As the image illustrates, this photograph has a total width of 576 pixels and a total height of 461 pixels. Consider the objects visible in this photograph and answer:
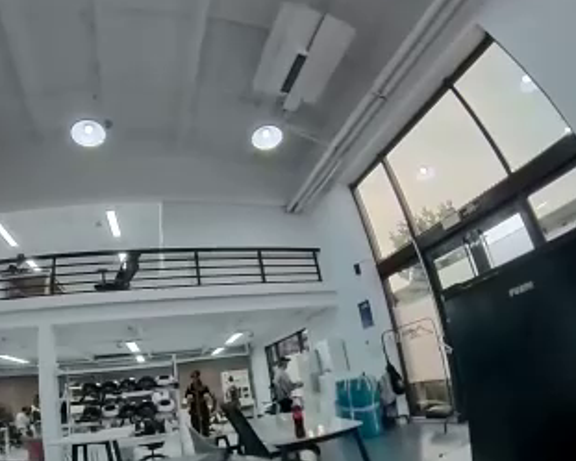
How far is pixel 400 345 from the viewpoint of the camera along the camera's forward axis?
4.600 metres

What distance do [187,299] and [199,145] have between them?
11.543 ft

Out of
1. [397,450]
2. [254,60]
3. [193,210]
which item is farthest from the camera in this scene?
[193,210]

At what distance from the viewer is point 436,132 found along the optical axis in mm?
4577

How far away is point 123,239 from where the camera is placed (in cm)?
707.1

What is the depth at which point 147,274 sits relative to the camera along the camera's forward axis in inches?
199.62

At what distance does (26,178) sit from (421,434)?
8.634m

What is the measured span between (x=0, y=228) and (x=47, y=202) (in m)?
2.154

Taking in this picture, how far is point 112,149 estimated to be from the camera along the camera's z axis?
218.70 inches

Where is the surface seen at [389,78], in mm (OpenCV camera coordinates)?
(1644, -2456, 4526)

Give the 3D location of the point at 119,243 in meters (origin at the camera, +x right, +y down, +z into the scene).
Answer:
(-4.714, 0.150, 7.143)

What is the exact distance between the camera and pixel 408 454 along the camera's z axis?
254.8cm

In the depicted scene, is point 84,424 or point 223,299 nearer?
point 84,424

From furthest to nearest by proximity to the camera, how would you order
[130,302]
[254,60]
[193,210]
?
[193,210] > [254,60] > [130,302]

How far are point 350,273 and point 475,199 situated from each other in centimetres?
263.5

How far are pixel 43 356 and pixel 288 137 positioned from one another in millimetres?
6574

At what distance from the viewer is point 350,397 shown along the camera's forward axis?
384.6cm

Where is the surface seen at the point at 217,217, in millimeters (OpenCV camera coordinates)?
(-1562, -330, 6317)

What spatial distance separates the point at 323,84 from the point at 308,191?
239.6 centimetres

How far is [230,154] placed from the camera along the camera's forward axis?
263.95 inches

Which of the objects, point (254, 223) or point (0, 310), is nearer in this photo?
point (0, 310)

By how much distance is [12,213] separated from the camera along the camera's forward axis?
14.882 feet

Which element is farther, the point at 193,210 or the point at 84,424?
the point at 193,210
